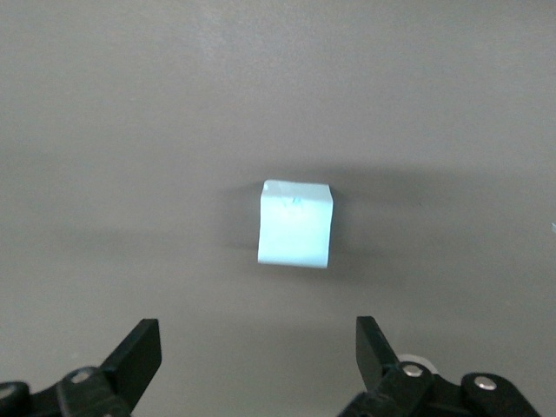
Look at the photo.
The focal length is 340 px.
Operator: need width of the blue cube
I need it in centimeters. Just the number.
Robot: 5.6
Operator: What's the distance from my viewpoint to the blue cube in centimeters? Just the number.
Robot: 27.0
